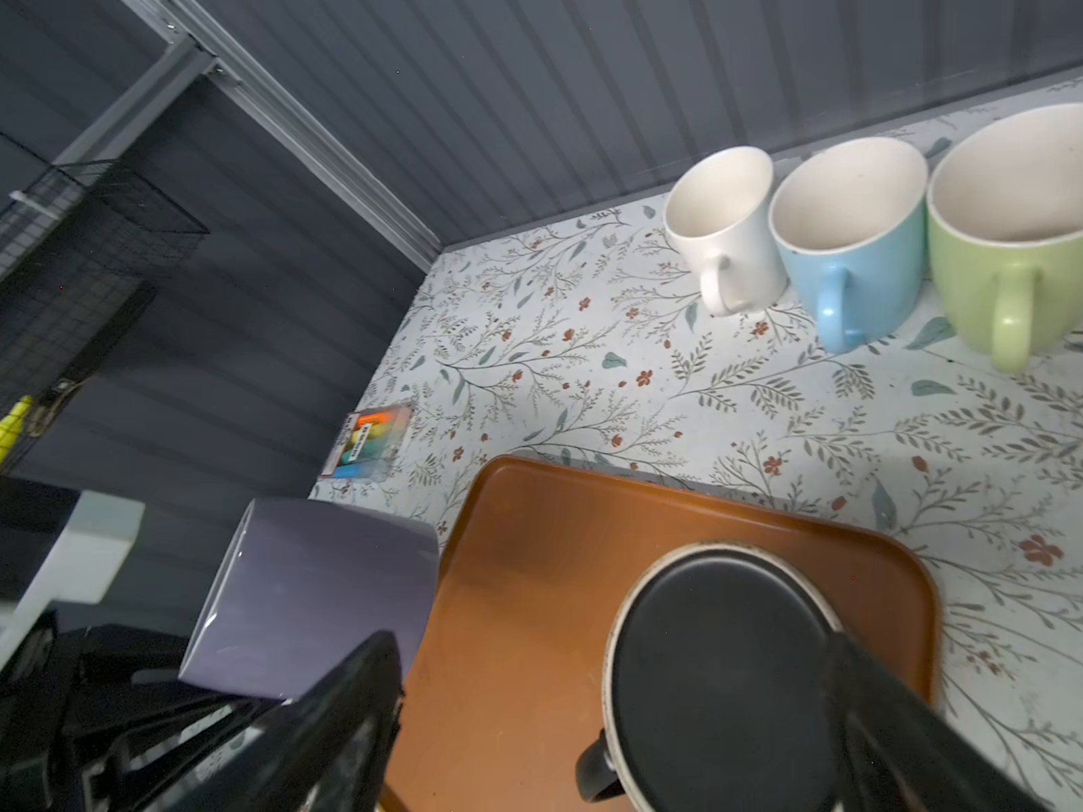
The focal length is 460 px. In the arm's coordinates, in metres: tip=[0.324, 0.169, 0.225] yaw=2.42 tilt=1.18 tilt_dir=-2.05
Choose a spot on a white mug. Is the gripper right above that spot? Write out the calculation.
White mug: at (717, 207)
Spot straight below the gripper: (747, 699)
Offset right in the picture ≈ 0.028 m (measured parallel to the ground, though from here the point appears left of the landing spot)
Offset up in the picture ≈ 0.313 m
Picture right, in the arm's axes = (cos(yaw), sin(yaw)) = (cos(2.42), sin(2.42)) = (-0.751, 0.661)
Picture up, in the arm's axes = (-sin(yaw), cos(yaw)) = (-0.661, -0.751)
Move = offset right × picture right + offset up × picture up = 0.028 × (-0.751, 0.661) + 0.313 × (-0.661, -0.751) = (-0.228, -0.217) m
Goal = tip + move = (0.324, 0.169) + (-0.228, -0.217) = (0.096, -0.048) m
Distance to move = √((-0.228)² + (-0.217)²) = 0.315 m
Lined up (within 0.02 m)? 0.315 ≥ 0.02, so no
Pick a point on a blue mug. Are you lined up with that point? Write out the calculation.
Blue mug: at (847, 212)
Spot straight below the gripper: (747, 699)
Offset right in the picture ≈ 0.108 m
Offset up in the picture ≈ 0.256 m
Picture right, in the arm's axes = (cos(yaw), sin(yaw)) = (cos(2.42), sin(2.42)) = (-0.751, 0.661)
Picture up, in the arm's axes = (-sin(yaw), cos(yaw)) = (-0.661, -0.751)
Move = offset right × picture right + offset up × picture up = 0.108 × (-0.751, 0.661) + 0.256 × (-0.661, -0.751) = (-0.250, -0.121) m
Goal = tip + move = (0.324, 0.169) + (-0.250, -0.121) = (0.074, 0.048) m
Distance to move = √((-0.250)² + (-0.121)²) = 0.278 m
Lined up (within 0.02 m)? 0.278 ≥ 0.02, so no
